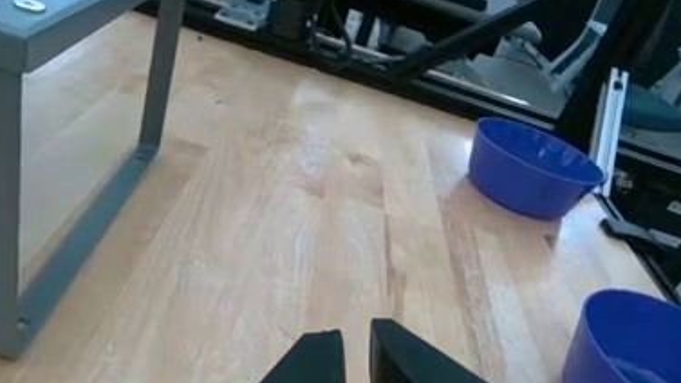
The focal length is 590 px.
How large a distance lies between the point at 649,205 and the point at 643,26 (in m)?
0.223

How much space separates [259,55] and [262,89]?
111 millimetres

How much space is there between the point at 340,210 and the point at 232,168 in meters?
0.087

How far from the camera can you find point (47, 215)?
320mm

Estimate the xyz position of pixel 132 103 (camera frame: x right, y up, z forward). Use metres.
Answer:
(-0.172, 0.072, 0.478)

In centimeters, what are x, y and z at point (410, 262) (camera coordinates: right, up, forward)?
(4.8, -5.0, 40.8)

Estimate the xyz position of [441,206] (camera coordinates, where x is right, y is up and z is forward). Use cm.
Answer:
(8.4, -1.4, 50.0)

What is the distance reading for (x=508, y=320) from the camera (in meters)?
0.387

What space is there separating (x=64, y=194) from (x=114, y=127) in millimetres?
103

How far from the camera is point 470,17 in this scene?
105.5 cm

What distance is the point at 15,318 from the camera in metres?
0.221

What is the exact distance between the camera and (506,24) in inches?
27.48

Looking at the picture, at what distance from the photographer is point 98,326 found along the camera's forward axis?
0.263m

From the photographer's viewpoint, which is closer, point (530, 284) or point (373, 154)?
point (530, 284)

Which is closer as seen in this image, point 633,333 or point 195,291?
point 195,291

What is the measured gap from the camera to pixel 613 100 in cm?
71.0

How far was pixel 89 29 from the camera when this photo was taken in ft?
0.710

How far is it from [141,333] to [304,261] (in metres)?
0.124

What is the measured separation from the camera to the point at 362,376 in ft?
0.979

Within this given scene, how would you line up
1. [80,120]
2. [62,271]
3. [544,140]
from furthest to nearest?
1. [544,140]
2. [80,120]
3. [62,271]

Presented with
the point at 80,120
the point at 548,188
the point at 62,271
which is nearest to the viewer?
the point at 62,271

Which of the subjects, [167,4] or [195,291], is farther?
[167,4]

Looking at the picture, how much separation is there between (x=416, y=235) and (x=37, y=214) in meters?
0.262
